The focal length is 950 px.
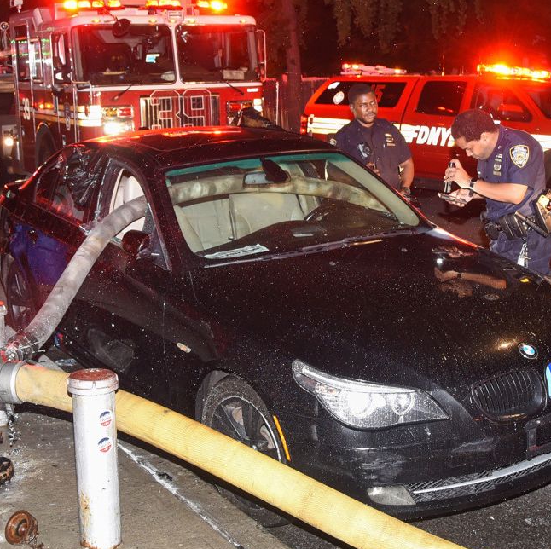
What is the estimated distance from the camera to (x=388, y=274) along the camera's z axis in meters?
4.50

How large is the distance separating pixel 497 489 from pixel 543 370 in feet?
1.69

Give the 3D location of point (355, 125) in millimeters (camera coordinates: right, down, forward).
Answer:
(616, -1151, 7371)

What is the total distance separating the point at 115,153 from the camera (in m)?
5.38

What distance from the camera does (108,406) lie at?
344cm

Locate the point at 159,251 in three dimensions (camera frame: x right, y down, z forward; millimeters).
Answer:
(-570, -116, 4711)

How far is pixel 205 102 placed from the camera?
1285 cm

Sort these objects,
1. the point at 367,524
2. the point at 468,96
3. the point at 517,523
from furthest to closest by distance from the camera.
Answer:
the point at 468,96, the point at 517,523, the point at 367,524

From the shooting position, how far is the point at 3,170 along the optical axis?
1700 centimetres

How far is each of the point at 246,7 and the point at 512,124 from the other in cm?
1590

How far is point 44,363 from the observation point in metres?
6.30

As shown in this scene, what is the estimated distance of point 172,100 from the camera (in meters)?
12.5

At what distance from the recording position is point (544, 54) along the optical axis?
33.2m

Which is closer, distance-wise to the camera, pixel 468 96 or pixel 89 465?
pixel 89 465

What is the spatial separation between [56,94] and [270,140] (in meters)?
8.18

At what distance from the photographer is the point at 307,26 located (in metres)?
31.2

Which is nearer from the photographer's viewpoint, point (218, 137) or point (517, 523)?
point (517, 523)

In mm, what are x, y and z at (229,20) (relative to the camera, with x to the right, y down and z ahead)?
(-631, -3445, 12954)

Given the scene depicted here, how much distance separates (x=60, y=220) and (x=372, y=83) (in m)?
9.27

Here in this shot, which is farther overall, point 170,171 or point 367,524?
point 170,171

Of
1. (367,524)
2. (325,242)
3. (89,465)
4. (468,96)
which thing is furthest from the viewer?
(468,96)

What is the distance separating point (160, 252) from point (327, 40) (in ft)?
113

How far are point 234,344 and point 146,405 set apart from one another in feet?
1.70
